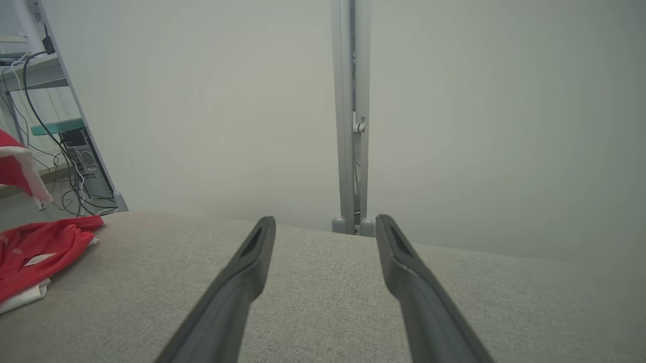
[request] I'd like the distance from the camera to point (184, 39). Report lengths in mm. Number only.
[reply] 613
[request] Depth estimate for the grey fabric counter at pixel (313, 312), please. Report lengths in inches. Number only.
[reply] 9.4
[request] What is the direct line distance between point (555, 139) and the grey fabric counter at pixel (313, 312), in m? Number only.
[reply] 0.526
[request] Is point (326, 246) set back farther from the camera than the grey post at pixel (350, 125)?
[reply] Nope.
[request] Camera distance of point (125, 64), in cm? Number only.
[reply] 70.8
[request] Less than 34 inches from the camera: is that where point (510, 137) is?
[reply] Yep.
